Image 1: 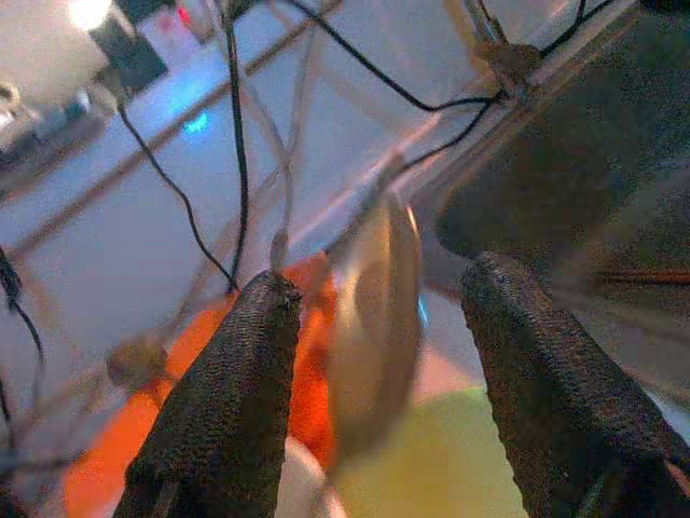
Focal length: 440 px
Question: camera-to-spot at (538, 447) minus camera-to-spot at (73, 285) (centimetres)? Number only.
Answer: -35

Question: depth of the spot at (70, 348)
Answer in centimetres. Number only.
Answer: 43

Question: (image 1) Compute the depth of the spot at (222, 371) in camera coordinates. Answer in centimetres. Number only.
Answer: 7

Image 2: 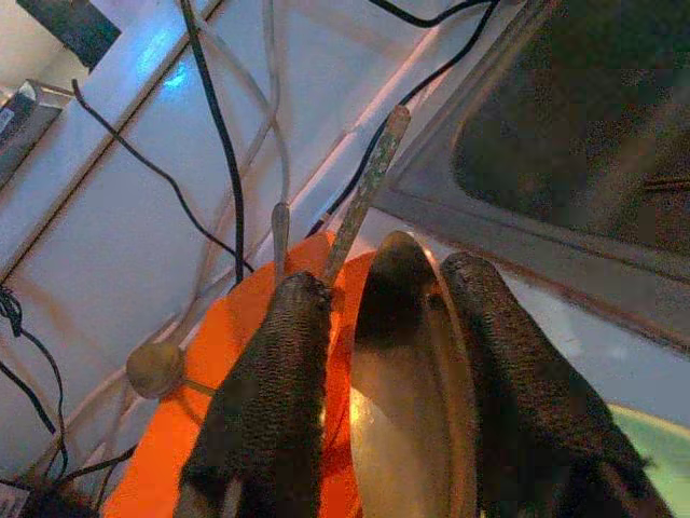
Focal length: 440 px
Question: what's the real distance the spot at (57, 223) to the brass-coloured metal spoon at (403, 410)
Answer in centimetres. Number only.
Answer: 36

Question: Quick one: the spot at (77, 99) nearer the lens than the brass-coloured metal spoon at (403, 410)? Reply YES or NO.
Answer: NO.

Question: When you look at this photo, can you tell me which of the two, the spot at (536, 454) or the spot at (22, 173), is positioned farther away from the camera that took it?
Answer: spot at (22, 173)

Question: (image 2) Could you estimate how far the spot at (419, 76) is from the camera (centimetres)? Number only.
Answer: 41

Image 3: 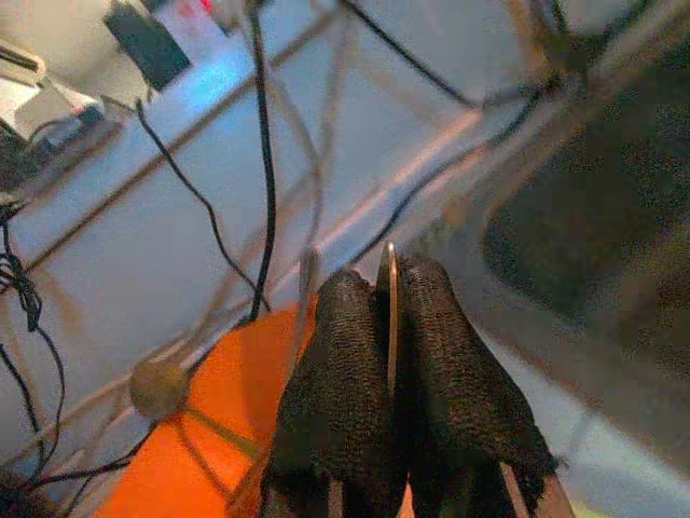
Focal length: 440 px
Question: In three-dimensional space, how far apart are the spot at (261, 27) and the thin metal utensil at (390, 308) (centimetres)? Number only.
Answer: 35

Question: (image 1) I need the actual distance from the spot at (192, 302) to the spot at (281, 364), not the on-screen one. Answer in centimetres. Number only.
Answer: 38

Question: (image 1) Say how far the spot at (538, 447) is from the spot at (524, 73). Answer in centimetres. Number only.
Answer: 46

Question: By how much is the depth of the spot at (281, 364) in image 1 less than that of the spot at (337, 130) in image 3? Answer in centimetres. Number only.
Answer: 33

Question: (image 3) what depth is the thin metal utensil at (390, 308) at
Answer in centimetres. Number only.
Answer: 8

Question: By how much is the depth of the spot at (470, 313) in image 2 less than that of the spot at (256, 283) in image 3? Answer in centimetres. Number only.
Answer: 34

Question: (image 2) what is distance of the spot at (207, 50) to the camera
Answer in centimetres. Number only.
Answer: 36

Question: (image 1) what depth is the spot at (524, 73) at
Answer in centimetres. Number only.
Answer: 44

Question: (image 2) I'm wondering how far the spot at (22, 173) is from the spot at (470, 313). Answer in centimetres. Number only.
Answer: 39

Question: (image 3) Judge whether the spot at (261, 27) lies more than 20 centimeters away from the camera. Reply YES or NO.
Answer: YES.

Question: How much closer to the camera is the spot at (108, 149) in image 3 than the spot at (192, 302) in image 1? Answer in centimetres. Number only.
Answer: 8

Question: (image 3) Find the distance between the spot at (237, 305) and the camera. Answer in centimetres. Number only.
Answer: 42

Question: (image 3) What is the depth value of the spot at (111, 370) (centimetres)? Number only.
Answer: 43

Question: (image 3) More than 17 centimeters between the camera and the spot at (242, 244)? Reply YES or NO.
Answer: YES.

